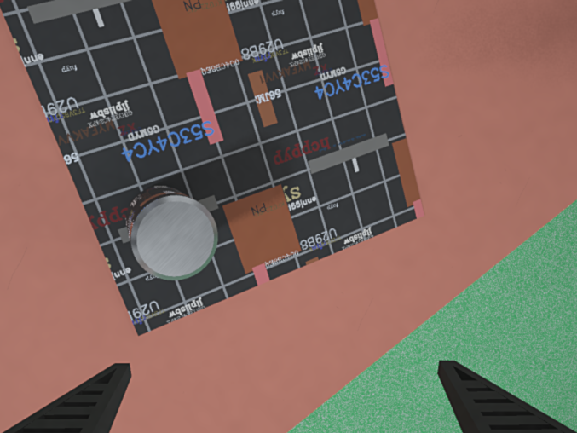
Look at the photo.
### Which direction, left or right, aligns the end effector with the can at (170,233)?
left

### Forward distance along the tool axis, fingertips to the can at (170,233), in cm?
23.5

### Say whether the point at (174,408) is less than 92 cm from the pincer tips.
yes

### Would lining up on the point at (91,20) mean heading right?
no

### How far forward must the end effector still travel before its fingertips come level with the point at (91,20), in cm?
36.9

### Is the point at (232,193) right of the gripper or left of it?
left

